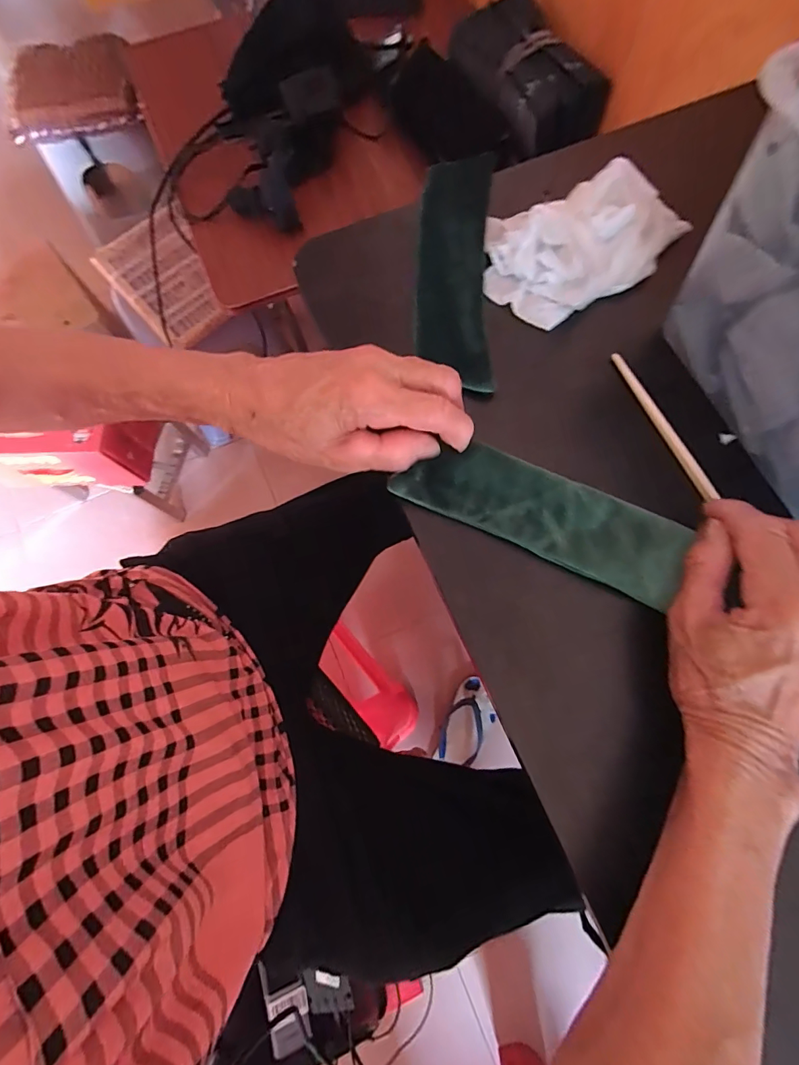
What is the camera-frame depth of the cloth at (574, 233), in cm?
31.7
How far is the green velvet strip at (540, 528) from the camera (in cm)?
27.5
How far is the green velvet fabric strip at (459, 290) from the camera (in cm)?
33.1
